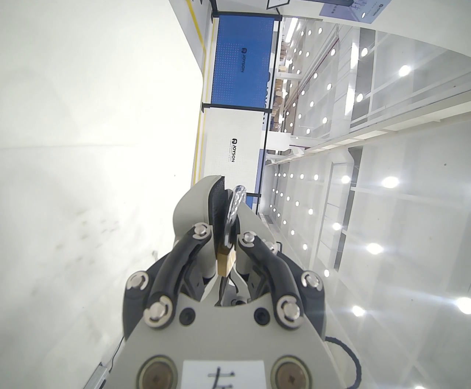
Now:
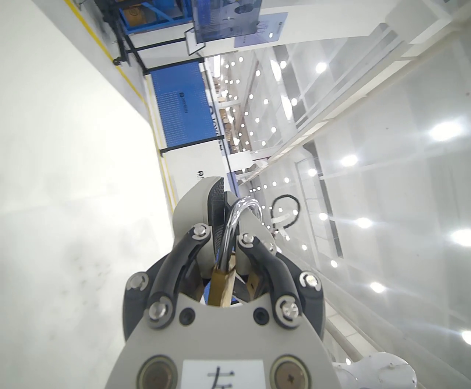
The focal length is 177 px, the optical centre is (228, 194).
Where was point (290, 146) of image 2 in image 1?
[334, 144]
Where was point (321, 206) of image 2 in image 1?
[339, 216]
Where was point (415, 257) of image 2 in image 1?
[409, 301]
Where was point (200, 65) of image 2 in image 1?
[275, 23]
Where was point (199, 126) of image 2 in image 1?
[249, 91]
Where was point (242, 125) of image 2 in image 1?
[293, 104]
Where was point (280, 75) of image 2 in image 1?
[356, 63]
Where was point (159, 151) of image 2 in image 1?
[202, 104]
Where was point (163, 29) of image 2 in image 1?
out of view
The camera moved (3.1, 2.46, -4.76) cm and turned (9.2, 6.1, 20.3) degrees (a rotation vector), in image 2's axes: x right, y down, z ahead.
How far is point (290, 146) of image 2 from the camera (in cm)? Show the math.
Match in image 1: (334, 144)
Lens distortion: small
Corrected for the turn = (334, 144) rotated by (-9.2, -6.1, -20.3) degrees = (290, 148)
Disparity in y = 148 - 146 = 2 px, too small to triangulate
Depth by eye ≈ 661.5 cm
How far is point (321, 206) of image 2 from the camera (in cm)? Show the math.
Match in image 1: (339, 216)
Lens distortion: small
Corrected for the turn = (339, 216) rotated by (-9.2, -6.1, -20.3) degrees = (321, 207)
Disparity in y = 207 - 206 = 1 px, too small to triangulate
Depth by eye ≈ 647.2 cm
